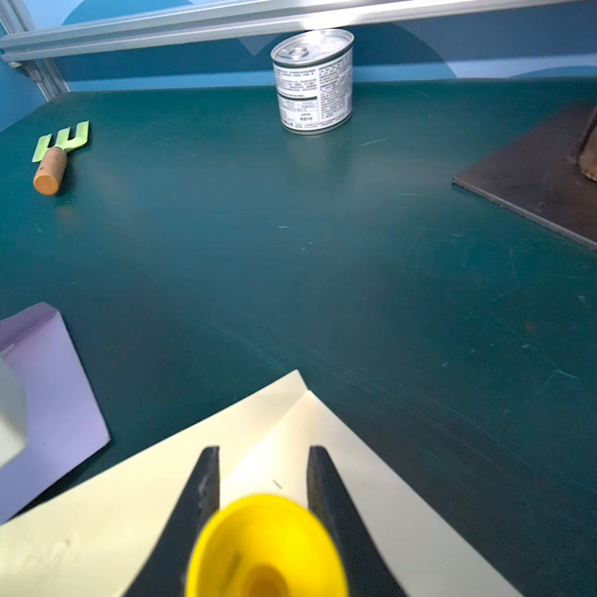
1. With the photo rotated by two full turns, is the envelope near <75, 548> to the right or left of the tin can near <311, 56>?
left
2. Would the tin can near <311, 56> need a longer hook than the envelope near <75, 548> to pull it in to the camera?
yes
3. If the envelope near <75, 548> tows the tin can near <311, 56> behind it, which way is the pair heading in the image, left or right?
left
